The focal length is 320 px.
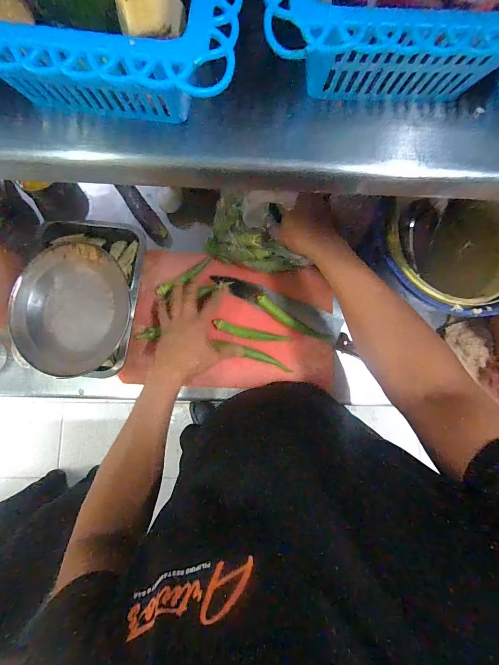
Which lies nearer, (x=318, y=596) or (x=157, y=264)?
(x=318, y=596)

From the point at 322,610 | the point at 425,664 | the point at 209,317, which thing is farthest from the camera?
the point at 209,317

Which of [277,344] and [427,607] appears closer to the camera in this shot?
[427,607]

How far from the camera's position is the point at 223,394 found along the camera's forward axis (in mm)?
510

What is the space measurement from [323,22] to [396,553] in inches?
16.18

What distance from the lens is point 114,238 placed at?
535 mm

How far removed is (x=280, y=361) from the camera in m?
0.529

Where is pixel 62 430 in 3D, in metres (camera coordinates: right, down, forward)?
(-0.748, 0.392, 1.268)

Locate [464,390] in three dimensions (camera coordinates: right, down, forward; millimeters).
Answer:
(210, 57, 309)

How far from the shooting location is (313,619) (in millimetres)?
327

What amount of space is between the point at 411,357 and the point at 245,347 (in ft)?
0.857

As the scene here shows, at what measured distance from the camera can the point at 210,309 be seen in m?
0.519

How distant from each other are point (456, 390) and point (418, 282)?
152 millimetres

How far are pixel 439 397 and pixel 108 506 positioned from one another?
1.270 ft

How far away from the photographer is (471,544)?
0.281 m

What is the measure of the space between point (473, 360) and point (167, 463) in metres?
0.516

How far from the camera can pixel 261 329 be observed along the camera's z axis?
1.752 ft

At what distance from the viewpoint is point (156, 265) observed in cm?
54.6

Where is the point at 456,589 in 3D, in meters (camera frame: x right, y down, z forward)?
(0.181, 0.225, 0.278)

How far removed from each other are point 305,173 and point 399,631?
0.400 meters

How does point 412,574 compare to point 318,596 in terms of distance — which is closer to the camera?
point 412,574

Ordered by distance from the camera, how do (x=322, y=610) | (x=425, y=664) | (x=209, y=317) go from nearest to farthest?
1. (x=425, y=664)
2. (x=322, y=610)
3. (x=209, y=317)

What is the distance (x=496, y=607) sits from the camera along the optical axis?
25.4cm
